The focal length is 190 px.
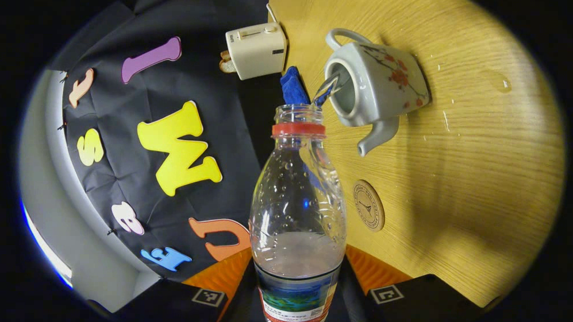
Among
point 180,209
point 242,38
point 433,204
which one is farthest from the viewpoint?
point 180,209

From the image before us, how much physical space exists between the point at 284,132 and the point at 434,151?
14.4 cm

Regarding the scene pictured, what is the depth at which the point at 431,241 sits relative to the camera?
5.46 inches

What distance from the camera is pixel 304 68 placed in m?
0.411

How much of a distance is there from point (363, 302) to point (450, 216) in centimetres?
13.9

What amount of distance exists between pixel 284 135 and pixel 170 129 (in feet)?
2.228

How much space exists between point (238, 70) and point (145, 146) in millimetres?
521

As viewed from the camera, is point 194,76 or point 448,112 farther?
point 194,76

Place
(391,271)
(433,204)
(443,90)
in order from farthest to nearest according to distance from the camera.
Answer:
(433,204), (443,90), (391,271)

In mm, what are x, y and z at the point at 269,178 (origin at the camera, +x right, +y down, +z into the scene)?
(-9, 10, 89)

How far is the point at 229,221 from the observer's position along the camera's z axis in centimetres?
67.5

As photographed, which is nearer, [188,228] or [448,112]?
[448,112]

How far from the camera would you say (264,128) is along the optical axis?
24.21 inches

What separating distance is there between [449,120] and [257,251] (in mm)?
177

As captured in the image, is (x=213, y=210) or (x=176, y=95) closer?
(x=176, y=95)

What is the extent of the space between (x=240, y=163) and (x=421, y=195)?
56.4 centimetres

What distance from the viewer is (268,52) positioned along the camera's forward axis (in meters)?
0.392

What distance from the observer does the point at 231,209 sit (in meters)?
0.663

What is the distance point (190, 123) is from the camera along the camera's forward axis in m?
0.590

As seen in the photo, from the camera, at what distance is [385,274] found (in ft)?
0.230

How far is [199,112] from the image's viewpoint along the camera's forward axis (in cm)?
58.6

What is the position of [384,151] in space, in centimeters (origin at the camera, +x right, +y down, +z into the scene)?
(13.0, -1.5, 21.7)

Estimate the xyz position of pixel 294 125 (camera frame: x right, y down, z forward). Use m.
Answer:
(0.004, -0.019, 0.085)
